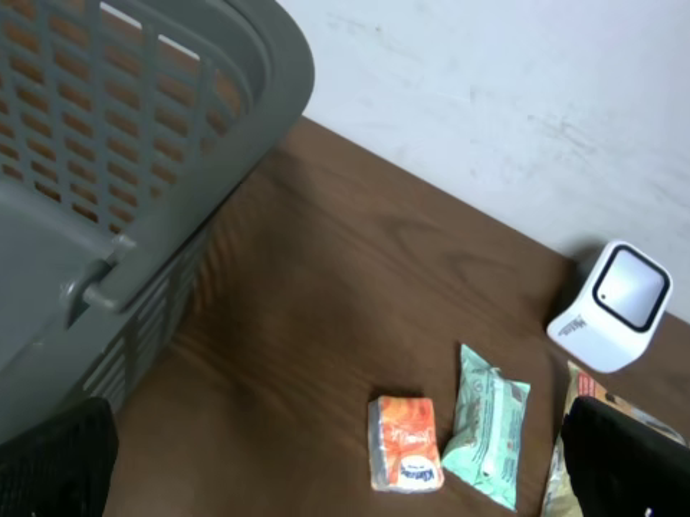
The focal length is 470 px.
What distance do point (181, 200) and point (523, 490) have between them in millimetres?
423

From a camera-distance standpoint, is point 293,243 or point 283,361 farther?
point 293,243

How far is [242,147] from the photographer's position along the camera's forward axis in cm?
16.7

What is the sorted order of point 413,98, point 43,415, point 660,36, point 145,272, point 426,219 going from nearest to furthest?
1. point 43,415
2. point 145,272
3. point 660,36
4. point 413,98
5. point 426,219

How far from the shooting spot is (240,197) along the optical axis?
499mm

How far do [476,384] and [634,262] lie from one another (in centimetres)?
24.2

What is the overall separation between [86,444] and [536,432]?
469 millimetres

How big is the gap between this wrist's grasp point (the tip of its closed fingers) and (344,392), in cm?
33.8

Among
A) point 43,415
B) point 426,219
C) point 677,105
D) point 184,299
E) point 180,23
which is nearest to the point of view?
point 43,415

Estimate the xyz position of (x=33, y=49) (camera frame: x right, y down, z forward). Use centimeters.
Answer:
(-19.8, -13.3, 29.0)

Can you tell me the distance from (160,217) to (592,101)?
0.47 m

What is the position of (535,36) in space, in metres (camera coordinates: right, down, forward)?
(0.180, -0.211, 0.444)

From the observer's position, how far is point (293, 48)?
20.9 centimetres

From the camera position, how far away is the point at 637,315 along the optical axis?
50.0 centimetres

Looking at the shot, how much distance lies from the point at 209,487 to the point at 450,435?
8.55 inches

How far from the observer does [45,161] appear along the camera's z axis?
1.148 feet

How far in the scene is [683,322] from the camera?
2.053 feet

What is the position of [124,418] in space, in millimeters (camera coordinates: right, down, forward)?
(-170, 123, 353)

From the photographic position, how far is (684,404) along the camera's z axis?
0.55 metres

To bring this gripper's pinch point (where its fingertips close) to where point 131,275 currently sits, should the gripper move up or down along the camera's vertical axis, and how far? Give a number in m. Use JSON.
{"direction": "up", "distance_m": 0.029}

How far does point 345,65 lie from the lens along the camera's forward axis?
0.53 metres

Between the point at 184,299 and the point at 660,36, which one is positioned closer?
the point at 184,299

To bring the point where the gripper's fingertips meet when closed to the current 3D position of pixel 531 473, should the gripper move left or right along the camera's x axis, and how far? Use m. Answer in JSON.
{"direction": "right", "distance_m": 0.178}

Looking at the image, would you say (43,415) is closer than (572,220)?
Yes

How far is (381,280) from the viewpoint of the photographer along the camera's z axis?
0.50m

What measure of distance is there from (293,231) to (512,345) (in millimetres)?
267

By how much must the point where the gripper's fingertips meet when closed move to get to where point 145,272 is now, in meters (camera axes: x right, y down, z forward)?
(-0.054, -0.030, 0.037)
